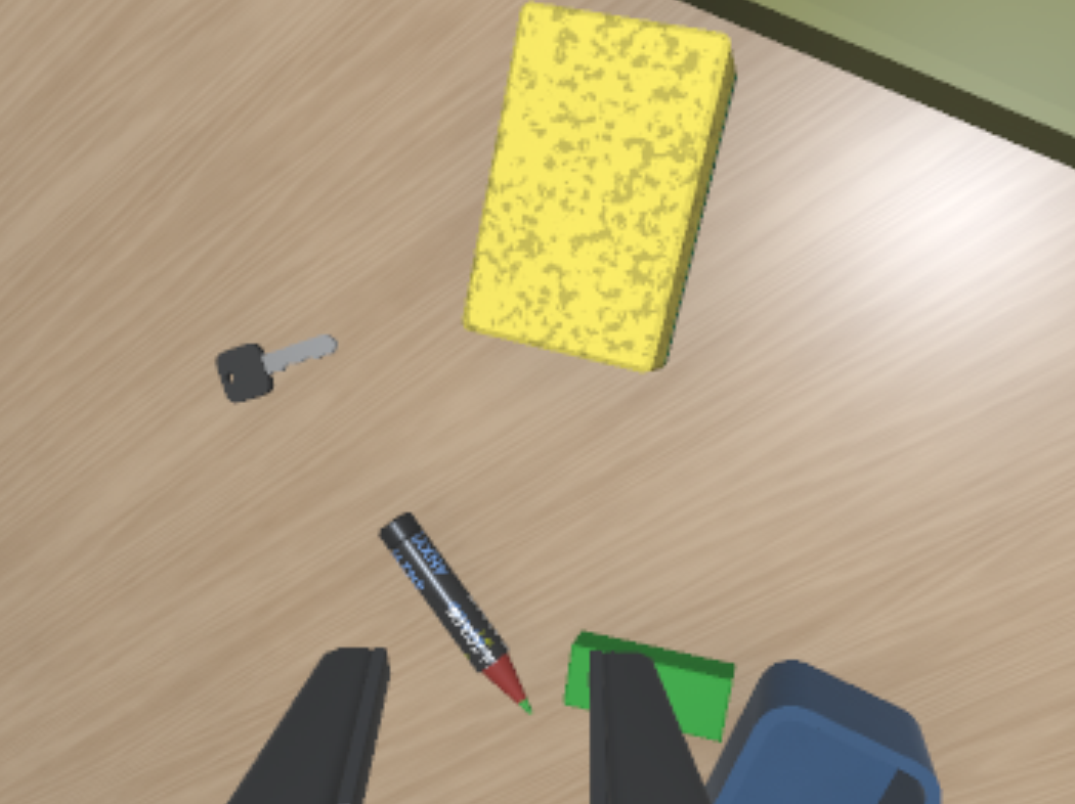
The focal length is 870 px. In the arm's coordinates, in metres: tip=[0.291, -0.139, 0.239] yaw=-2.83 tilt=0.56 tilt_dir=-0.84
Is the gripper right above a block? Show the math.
Block: pixel (680, 670)
Where the gripper would land: (683, 457)
Gap right in the picture: about 0.004 m
Gap up in the picture: about -0.075 m
Picture right, in the arm's axes = (cos(yaw), sin(yaw)) = (cos(-2.83), sin(-2.83)) = (-0.952, -0.307)
Picture up, in the arm's axes = (-sin(yaw), cos(yaw)) = (0.307, -0.952)
Move = gap right * picture right + gap up * picture up = 0.004 * (-0.952, -0.307) + (-0.075) * (0.307, -0.952) = (-0.027, 0.070) m
Goal = tip + move = (0.291, -0.139) + (-0.027, 0.070) = (0.264, -0.069) m
Distance to move = sqrt((-0.027)^2 + 0.070^2) = 0.075 m
Lined up (within 0.02 m)? 0.075 >= 0.02, so no
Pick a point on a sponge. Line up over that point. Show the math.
Sponge: pixel (600, 182)
Where the gripper would land: (683, 457)
Gap right in the picture: about -0.026 m
Gap up in the picture: about 0.090 m
Picture right, in the arm's axes = (cos(yaw), sin(yaw)) = (cos(-2.83), sin(-2.83)) = (-0.952, -0.307)
Picture up, in the arm's axes = (-sin(yaw), cos(yaw)) = (0.307, -0.952)
Move = gap right * picture right + gap up * picture up = -0.026 * (-0.952, -0.307) + 0.090 * (0.307, -0.952) = (0.052, -0.078) m
Goal = tip + move = (0.291, -0.139) + (0.052, -0.078) = (0.343, -0.217) m
Distance to move = sqrt(0.052^2 + (-0.078)^2) = 0.094 m
Lined up before moving (within 0.02 m)? 0.094 >= 0.02, so no
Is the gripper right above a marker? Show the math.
Marker: pixel (453, 606)
Where the gripper would land: (683, 457)
Gap right in the picture: about -0.084 m
Gap up in the picture: about -0.060 m
Picture right, in the arm's axes = (cos(yaw), sin(yaw)) = (cos(-2.83), sin(-2.83)) = (-0.952, -0.307)
Picture up, in the arm's axes = (-sin(yaw), cos(yaw)) = (0.307, -0.952)
Move = gap right * picture right + gap up * picture up = -0.084 * (-0.952, -0.307) + (-0.060) * (0.307, -0.952) = (0.062, 0.083) m
Goal = tip + move = (0.291, -0.139) + (0.062, 0.083) = (0.353, -0.056) m
Distance to move = sqrt(0.062^2 + 0.083^2) = 0.104 m
Lined up (within 0.02 m)? 0.104 >= 0.02, so no
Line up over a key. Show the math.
Key: pixel (262, 366)
Where the gripper would land: (683, 457)
Gap right in the picture: about -0.169 m
Gap up in the picture: about 0.029 m
Picture right, in the arm's axes = (cos(yaw), sin(yaw)) = (cos(-2.83), sin(-2.83)) = (-0.952, -0.307)
Picture up, in the arm's axes = (-sin(yaw), cos(yaw)) = (0.307, -0.952)
Move = gap right * picture right + gap up * picture up = -0.169 * (-0.952, -0.307) + 0.029 * (0.307, -0.952) = (0.170, 0.024) m
Goal = tip + move = (0.291, -0.139) + (0.170, 0.024) = (0.461, -0.115) m
Distance to move = sqrt(0.170^2 + 0.024^2) = 0.172 m
Lined up before moving (within 0.02 m)? 0.172 >= 0.02, so no
